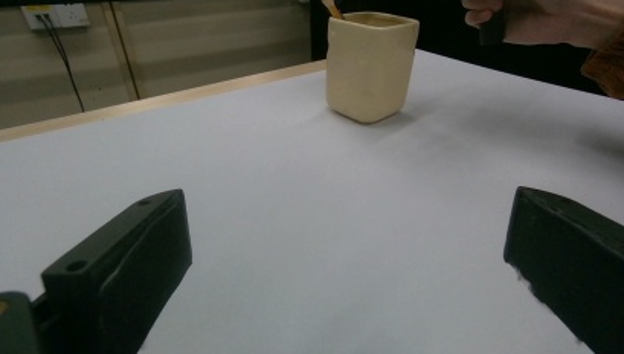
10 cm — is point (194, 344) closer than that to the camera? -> nope
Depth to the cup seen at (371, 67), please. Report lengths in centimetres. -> 35.4
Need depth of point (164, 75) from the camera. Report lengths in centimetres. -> 143.8
